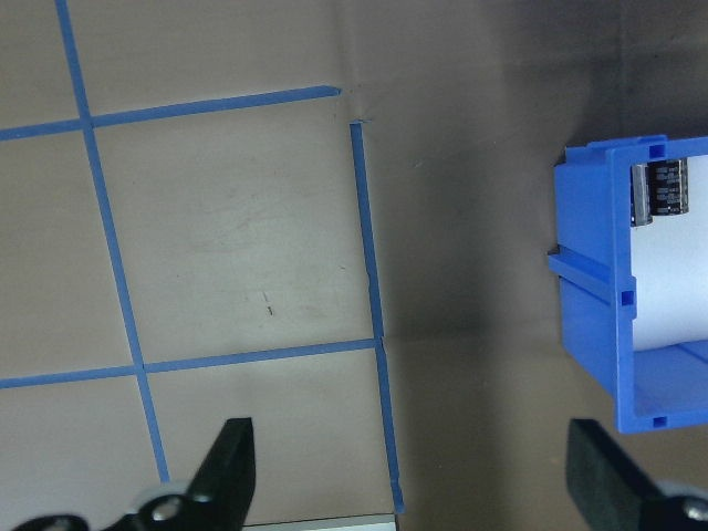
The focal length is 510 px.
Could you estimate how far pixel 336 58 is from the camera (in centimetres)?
44.7

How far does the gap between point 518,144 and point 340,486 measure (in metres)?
0.384

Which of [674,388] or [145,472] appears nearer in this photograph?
[674,388]

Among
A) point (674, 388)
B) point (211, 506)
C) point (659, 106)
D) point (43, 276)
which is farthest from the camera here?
point (43, 276)

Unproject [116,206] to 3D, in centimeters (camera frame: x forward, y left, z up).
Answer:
(47.8, 22.6, 5.6)

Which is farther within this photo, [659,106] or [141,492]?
[141,492]

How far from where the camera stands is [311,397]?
514 millimetres

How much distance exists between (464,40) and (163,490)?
529 mm

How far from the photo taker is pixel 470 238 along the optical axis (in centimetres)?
47.8

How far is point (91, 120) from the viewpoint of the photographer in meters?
0.462

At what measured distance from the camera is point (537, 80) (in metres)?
0.448

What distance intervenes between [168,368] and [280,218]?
191 millimetres

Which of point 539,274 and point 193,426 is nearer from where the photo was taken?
point 539,274

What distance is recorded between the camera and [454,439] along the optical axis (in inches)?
20.51

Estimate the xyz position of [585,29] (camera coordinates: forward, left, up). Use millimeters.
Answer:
(438, -195, 203)

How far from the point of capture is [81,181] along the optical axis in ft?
1.554

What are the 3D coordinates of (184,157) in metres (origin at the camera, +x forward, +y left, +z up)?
(0.467, 0.159, 0.099)

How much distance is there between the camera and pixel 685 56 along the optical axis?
44.1 cm

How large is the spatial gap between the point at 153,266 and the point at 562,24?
0.428 m

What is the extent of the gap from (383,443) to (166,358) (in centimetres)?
23.4

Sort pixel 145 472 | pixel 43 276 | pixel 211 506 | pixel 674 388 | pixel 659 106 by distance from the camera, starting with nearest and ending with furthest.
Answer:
1. pixel 211 506
2. pixel 674 388
3. pixel 659 106
4. pixel 43 276
5. pixel 145 472

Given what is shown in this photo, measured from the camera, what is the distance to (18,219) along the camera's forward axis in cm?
48.2

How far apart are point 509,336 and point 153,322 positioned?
1.141 feet
